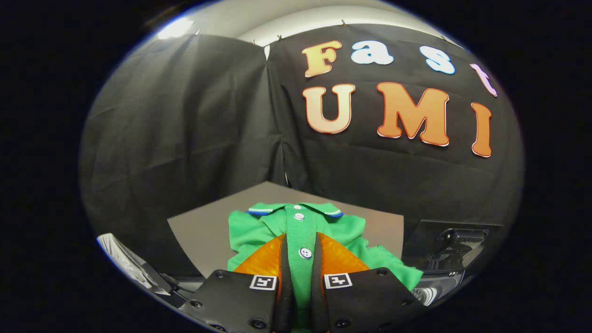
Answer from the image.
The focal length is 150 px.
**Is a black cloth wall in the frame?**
yep

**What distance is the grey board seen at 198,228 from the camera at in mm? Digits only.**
232

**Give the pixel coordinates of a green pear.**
green pear not found

